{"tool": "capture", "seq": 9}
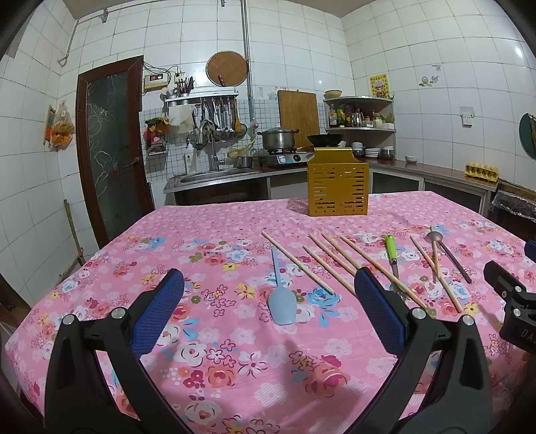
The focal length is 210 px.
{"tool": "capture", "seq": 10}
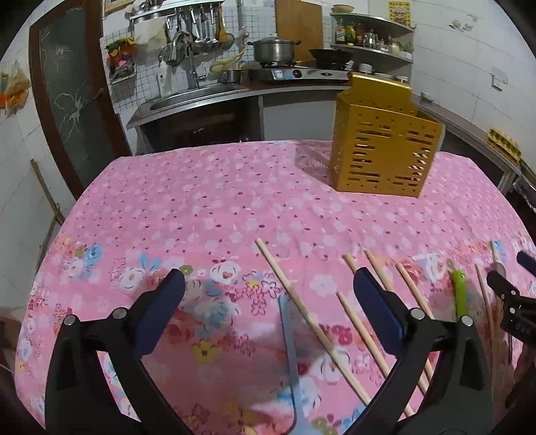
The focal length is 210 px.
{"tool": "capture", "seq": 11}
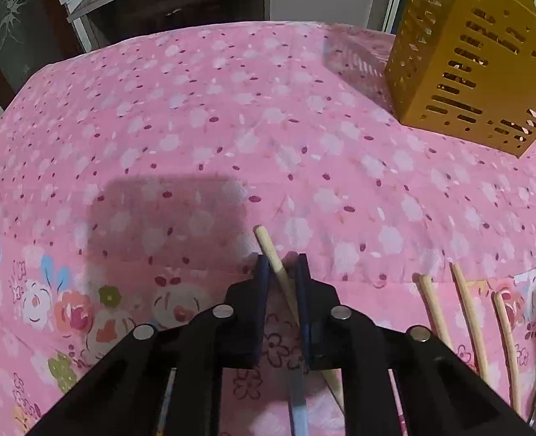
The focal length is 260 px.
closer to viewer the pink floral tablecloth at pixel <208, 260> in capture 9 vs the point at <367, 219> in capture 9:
the pink floral tablecloth at pixel <208, 260> in capture 9
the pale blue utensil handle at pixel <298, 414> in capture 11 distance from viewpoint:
3.8 inches
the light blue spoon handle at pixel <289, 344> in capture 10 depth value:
5.7 inches
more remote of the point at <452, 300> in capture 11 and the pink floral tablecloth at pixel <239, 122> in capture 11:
the pink floral tablecloth at pixel <239, 122> in capture 11
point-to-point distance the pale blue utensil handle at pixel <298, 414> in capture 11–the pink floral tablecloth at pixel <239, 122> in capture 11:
6.9 inches
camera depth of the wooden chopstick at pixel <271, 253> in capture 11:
5.0 inches
